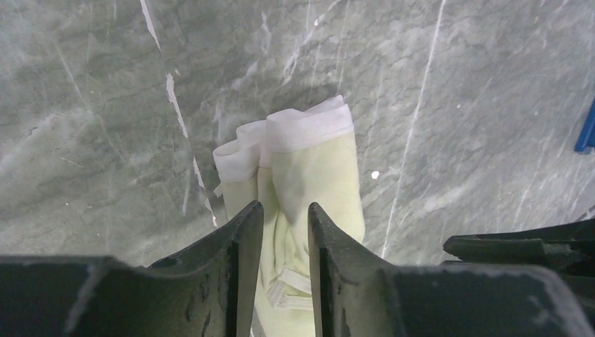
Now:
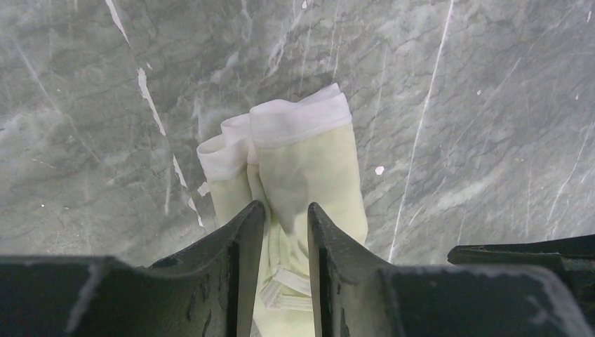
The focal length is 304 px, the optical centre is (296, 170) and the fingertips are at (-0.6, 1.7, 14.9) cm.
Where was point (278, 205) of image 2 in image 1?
[288, 207]
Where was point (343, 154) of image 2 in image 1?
[345, 159]
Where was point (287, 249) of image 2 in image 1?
[291, 250]
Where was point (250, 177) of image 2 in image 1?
[260, 179]
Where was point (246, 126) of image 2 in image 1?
[260, 132]
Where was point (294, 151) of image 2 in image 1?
[304, 156]
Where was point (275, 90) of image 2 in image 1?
[288, 98]
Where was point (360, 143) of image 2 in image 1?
[359, 149]
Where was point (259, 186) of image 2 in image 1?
[270, 188]
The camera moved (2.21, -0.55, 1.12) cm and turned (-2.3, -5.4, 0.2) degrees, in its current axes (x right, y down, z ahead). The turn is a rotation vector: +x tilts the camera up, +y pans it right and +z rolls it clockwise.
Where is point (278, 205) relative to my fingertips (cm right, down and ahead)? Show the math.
Same point in image 1: (288, 207)
Lens distortion: small
With the camera's turn undone = (288, 207) rotated by (2.3, 5.4, -0.2) degrees = (317, 195)
Parallax in x = 317 − 278 = 39 px
Pixels from centre = 317 − 296 = 21 px
Depth = (focal length × move right − pixels from centre × move ahead) / parallax = (304 × 2.21 − 21 × 1.12) / 39 = (671.84 − 23.52) / 39 = 648.32 / 39 = 16.6 cm
Right of the camera = (x − centre x) × depth / focal length = (278 − 296) × 16.6 / 304 = -1.0 cm
Down from the camera = (y − centre y) × depth / focal length = (205 − 170) × 16.6 / 304 = 1.9 cm
Offset = (right, down, depth) − fingertips = (-1.0, 1.9, 16.6) − (-0.6, 1.7, 14.9) = (-0.4, 0.2, 1.7) cm
Between the fingers? maybe
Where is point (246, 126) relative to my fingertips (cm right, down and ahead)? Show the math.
Same point in image 1: (260, 132)
Lens distortion: small
With the camera's turn undone = (260, 132) rotated by (2.3, 5.4, -0.2) degrees = (289, 120)
Parallax in x = 289 − 246 = 43 px
Pixels from centre = 289 − 296 = -7 px
Depth = (focal length × move right − pixels from centre × move ahead) / parallax = (304 × 2.21 − (-7) × 1.12) / 43 = (671.84 − (-7.84)) / 43 = 679.68 / 43 = 15.8 cm
Right of the camera = (x − centre x) × depth / focal length = (246 − 296) × 15.8 / 304 = -2.6 cm
Down from the camera = (y − centre y) × depth / focal length = (126 − 170) × 15.8 / 304 = -2.3 cm
Offset = (right, down, depth) − fingertips = (-2.6, -2.3, 15.8) − (-0.6, 1.7, 14.9) = (-2.0, -4.0, 0.9) cm
Between the fingers? no
